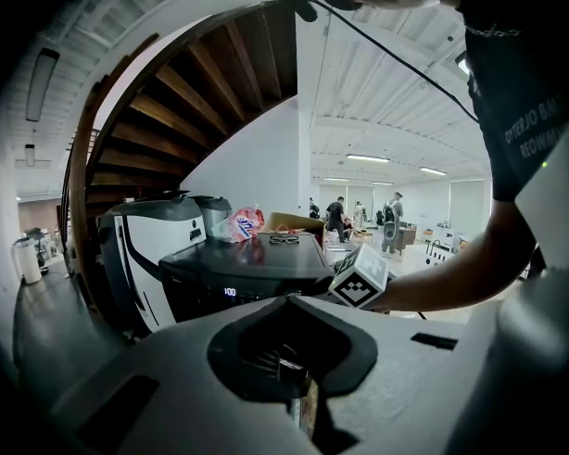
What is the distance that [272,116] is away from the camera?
1.55 meters

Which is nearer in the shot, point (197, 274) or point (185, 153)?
point (197, 274)

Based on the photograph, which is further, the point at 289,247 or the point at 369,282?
the point at 289,247

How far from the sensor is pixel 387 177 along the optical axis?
408.9 centimetres

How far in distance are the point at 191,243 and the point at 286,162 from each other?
1.45 metres

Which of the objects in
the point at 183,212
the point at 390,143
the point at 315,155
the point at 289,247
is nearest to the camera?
the point at 289,247

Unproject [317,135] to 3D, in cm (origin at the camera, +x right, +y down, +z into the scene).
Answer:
(73.3, -205.5, 277.4)

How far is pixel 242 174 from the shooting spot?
5.641 ft

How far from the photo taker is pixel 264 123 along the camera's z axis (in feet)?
5.14

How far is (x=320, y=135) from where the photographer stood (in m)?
2.78

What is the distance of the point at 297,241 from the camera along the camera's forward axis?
2.293 feet

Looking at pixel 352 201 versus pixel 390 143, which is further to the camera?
pixel 352 201

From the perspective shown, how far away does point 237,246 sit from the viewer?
2.052 feet

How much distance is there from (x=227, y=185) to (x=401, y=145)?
153.85 inches

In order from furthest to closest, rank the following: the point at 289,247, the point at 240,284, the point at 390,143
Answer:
the point at 390,143 > the point at 289,247 > the point at 240,284

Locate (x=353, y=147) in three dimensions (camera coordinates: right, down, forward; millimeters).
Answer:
(1814, -2107, 3195)

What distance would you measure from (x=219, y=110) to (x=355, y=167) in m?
4.13

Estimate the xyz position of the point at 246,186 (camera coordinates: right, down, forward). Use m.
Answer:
(-0.488, -0.533, 1.755)

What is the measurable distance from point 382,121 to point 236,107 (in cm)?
250.2

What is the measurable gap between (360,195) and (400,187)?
1878mm

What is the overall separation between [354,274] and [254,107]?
2025mm

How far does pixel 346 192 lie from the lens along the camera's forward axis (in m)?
4.79

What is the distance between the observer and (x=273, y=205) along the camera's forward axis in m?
1.81
